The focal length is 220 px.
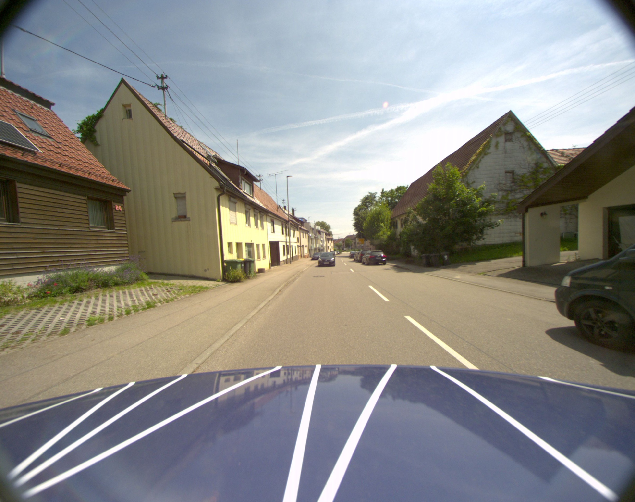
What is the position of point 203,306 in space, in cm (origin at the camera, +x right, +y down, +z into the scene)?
(-327, 151, 635)

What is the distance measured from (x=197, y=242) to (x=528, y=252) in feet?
50.5

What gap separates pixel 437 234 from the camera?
16346mm

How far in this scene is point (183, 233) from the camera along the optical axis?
10.1 metres

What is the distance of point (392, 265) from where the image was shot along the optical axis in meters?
21.1

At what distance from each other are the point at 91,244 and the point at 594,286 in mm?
12087

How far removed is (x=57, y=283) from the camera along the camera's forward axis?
5.99m

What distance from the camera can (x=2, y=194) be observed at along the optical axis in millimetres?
5315

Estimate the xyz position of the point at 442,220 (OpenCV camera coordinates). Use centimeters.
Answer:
(927, -247, 1673)

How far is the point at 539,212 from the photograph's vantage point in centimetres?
1037

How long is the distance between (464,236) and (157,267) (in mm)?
19317

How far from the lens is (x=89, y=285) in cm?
657

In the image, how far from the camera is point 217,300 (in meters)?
7.12

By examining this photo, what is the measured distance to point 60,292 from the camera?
19.3ft

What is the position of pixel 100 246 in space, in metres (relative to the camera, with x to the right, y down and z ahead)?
(-7.34, -0.23, 7.49)

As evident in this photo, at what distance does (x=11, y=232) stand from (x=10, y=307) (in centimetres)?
179

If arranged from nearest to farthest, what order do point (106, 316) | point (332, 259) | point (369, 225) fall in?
point (106, 316), point (332, 259), point (369, 225)

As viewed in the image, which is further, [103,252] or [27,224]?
[103,252]

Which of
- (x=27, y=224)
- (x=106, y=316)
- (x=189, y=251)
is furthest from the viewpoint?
(x=189, y=251)

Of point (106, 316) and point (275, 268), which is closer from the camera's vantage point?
point (106, 316)

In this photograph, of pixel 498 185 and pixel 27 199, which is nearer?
pixel 27 199

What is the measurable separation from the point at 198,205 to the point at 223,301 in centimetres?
524

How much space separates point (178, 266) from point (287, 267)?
38.5 feet
